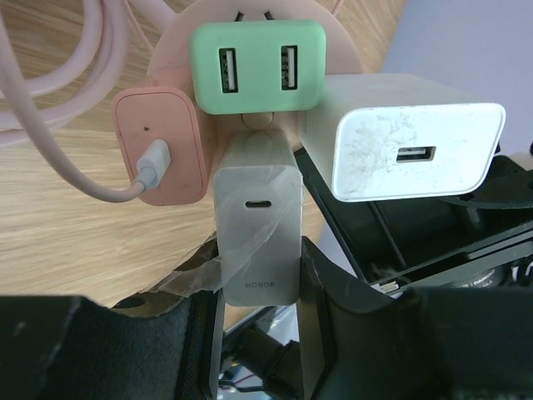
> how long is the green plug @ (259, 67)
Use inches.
Approx. 1.5 inches.
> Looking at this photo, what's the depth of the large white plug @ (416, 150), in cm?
Approx. 9.6 centimetres.
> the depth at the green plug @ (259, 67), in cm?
Approx. 9.6 centimetres.
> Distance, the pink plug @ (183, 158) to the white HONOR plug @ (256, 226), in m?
Approx. 0.033 metres.
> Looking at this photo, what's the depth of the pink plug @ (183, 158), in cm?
Approx. 11.0 centimetres.
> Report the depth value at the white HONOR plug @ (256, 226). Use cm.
Approx. 10.7 centimetres.
